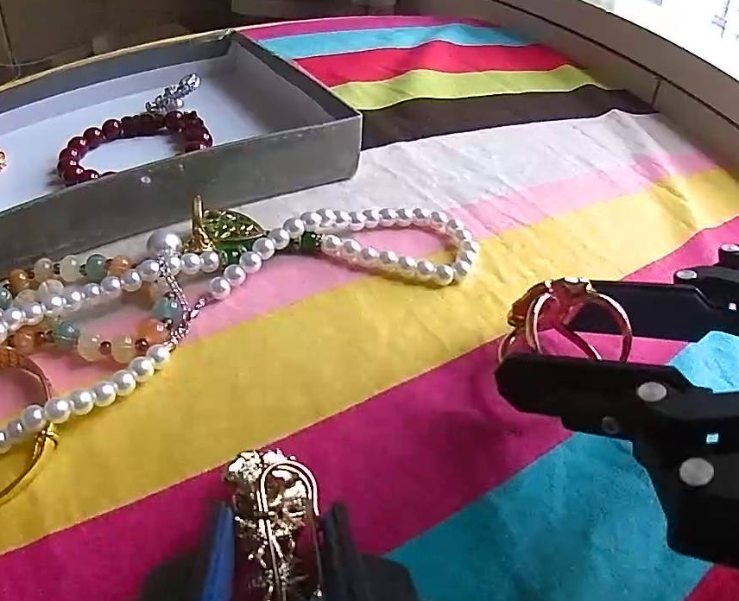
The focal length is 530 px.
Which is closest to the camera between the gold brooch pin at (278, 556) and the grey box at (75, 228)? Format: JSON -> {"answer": "gold brooch pin"}
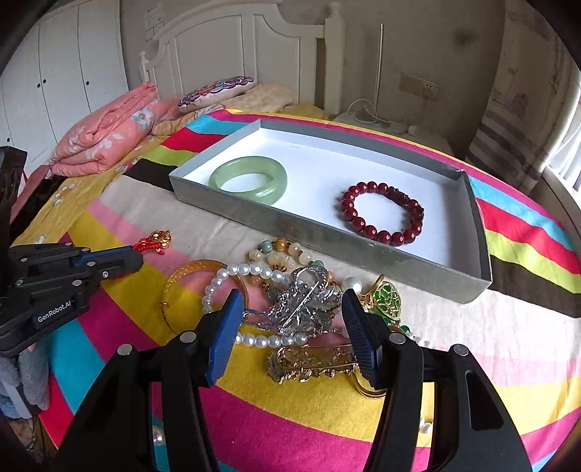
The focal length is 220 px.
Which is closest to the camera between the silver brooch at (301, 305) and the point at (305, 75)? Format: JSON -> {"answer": "silver brooch at (301, 305)"}
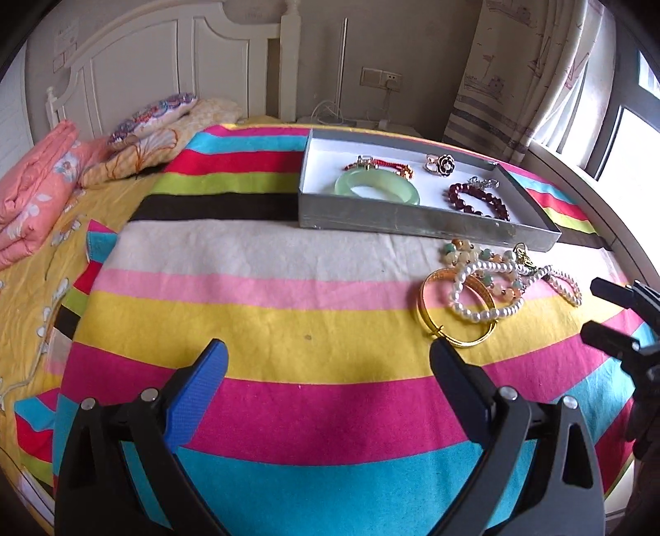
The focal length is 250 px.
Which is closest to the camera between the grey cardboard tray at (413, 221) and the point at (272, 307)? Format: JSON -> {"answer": "point at (272, 307)"}
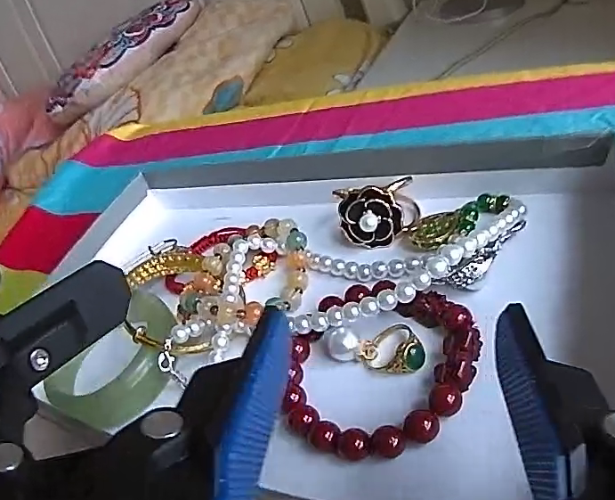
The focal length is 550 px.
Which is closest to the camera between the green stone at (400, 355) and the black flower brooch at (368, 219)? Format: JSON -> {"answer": "green stone"}
